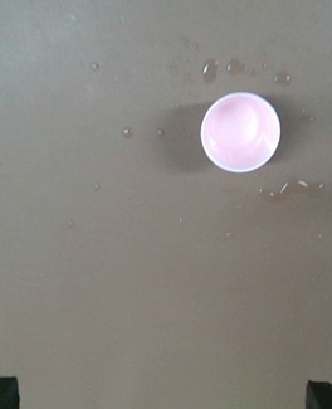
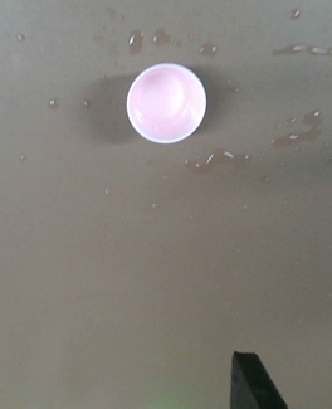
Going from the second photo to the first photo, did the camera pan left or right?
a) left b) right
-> a
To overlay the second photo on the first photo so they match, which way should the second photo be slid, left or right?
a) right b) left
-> a
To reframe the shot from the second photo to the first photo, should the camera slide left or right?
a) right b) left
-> b
